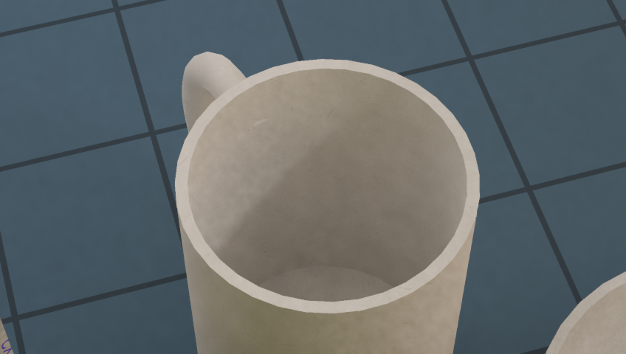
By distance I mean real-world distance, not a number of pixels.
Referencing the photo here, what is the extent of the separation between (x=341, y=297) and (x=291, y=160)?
0.062 m

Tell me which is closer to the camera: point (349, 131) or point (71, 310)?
point (349, 131)

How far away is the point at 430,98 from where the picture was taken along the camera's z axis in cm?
36.9

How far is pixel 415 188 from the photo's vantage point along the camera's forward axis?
15.80 inches

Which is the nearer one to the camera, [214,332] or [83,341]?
[214,332]

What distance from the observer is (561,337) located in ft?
1.358

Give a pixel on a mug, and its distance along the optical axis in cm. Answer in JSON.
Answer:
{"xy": [322, 209], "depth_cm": 43.0}

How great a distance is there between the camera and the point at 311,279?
17.88 inches

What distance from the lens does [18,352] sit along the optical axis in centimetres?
44.5

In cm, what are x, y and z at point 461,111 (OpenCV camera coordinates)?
(5.0, -2.2, 49.5)

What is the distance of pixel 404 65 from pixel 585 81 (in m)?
0.061

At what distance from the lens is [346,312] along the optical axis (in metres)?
0.336

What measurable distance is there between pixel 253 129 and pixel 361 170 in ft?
0.128

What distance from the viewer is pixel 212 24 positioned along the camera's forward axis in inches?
20.29

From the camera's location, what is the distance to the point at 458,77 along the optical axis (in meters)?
0.502

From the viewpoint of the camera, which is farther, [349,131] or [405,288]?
[349,131]

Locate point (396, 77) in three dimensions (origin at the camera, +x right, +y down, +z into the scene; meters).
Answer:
(0.021, -0.025, 0.373)

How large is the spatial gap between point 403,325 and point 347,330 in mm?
15
